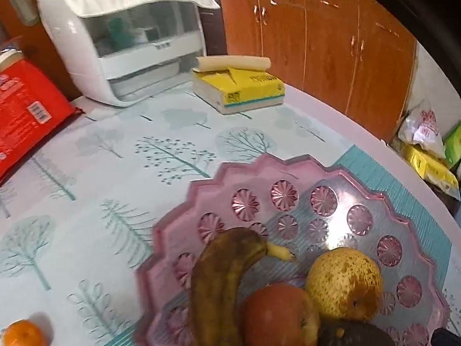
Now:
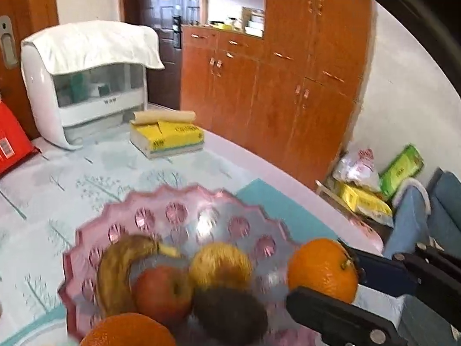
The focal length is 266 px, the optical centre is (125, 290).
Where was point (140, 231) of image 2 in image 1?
[239, 223]
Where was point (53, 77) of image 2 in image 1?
[85, 23]
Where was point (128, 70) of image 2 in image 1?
[177, 9]
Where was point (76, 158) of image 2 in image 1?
[130, 116]
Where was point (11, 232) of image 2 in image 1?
[57, 219]
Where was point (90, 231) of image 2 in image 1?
[173, 226]
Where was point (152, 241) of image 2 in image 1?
[259, 241]
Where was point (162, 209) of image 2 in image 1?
[266, 190]
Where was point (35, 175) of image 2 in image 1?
[81, 142]
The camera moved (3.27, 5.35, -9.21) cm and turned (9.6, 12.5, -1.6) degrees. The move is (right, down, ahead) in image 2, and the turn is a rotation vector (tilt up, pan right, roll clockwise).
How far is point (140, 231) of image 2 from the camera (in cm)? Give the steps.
In image 1: (239, 223)
Lens distortion: too large to triangulate
Depth ≈ 32.6 cm
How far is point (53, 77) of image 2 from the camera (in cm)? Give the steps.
In image 1: (85, 23)
Lens distortion: too large to triangulate
Depth ≈ 36.5 cm
